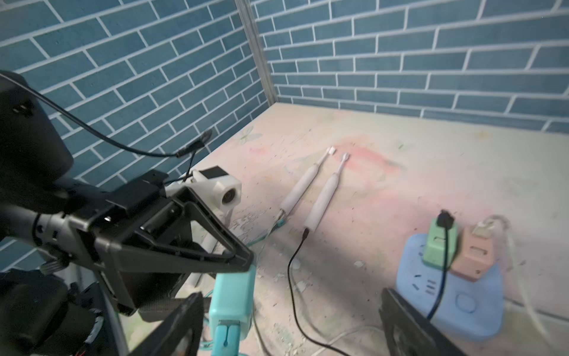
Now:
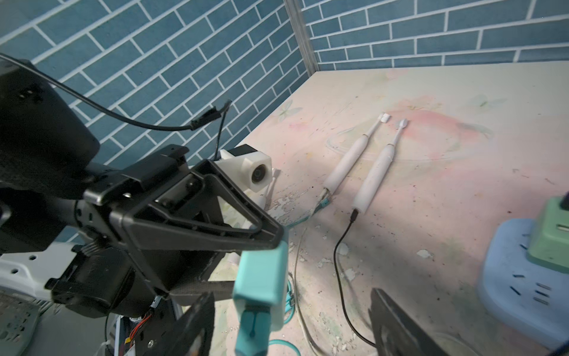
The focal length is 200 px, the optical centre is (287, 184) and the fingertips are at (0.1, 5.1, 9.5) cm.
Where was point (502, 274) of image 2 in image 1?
[408, 276]
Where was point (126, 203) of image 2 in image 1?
[112, 229]
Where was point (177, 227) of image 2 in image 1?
[161, 253]
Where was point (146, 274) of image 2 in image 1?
[117, 293]
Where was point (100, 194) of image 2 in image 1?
[87, 221]
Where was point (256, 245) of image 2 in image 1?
[231, 269]
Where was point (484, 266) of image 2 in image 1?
[398, 270]
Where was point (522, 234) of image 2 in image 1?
[421, 245]
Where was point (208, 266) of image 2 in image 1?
[177, 283]
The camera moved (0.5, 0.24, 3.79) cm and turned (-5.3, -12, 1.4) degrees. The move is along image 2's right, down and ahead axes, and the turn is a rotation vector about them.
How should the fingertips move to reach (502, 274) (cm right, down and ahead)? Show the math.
In image 1: (408, 276)
Lens distortion: small
With the camera's turn undone = (408, 276) rotated by (5.3, 12, -1.4) degrees = (470, 264)
Parallax in x = 470 - 502 = -32 px
Pixels from centre = 470 - 287 = 183 px
Depth = (focal length · move right - pixels from centre · move ahead) / parallax = (200 · 0.5 - 183 · 3.79) / (-32) = (100 - 693.57) / (-32) = -593.57 / (-32) = 18.5 cm
Right of the camera ≈ 20.0 cm
Down from the camera ≈ 7.9 cm
From the fingertips = (right, down, depth) - fingertips = (20.0, 7.9, 18.5) - (0.1, 5.1, 9.5) = (19.9, 2.8, 9.0) cm
Between the fingers? no
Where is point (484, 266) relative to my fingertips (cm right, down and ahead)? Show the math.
In image 1: (398, 270)
Lens distortion: small
With the camera's turn undone = (398, 270) rotated by (5.3, 12, -1.4) degrees = (457, 257)
Parallax in x = 457 - 484 = -27 px
Pixels from centre = 457 - 287 = 170 px
Depth = (focal length · move right - pixels from centre · move ahead) / parallax = (200 · 0.5 - 170 · 3.79) / (-27) = (100 - 644.3) / (-27) = -544.3 / (-27) = 20.2 cm
Right of the camera ≈ 20.0 cm
Down from the camera ≈ 7.7 cm
From the fingertips = (right, down, depth) - fingertips = (20.0, 7.7, 20.2) - (0.1, 5.1, 9.5) = (19.9, 2.6, 10.7) cm
Between the fingers? no
